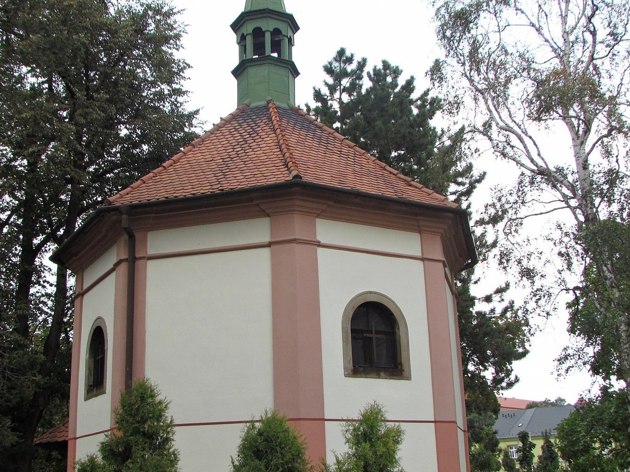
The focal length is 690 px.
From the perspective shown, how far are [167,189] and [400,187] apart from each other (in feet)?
13.2

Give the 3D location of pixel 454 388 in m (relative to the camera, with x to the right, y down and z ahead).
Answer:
(2.29, 2.51, 11.32)

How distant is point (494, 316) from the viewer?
70.2 ft

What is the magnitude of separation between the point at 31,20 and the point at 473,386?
1725 cm

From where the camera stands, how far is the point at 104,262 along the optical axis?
11.9m

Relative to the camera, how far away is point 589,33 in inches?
566

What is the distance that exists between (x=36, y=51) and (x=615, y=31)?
10993 mm

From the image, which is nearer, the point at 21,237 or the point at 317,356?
the point at 317,356

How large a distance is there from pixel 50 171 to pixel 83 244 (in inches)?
177

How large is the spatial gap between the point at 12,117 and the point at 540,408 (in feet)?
221

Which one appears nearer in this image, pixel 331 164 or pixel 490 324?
pixel 331 164

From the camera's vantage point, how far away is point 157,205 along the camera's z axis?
10.6 m

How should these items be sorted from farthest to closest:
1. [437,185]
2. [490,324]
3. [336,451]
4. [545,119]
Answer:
[490,324]
[437,185]
[545,119]
[336,451]

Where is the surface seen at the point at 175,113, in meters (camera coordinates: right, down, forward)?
(-3.95, -3.45, 19.52)

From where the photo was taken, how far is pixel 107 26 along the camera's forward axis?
56.1 feet

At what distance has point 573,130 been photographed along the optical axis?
13.5 m

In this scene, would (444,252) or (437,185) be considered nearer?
(444,252)

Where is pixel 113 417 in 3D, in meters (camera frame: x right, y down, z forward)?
(-2.94, 2.66, 9.91)

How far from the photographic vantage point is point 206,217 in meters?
10.7

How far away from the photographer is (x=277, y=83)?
49.4 feet

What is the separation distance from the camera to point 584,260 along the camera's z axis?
12.1 meters

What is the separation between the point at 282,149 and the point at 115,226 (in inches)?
122

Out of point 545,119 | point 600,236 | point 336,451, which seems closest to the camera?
point 336,451
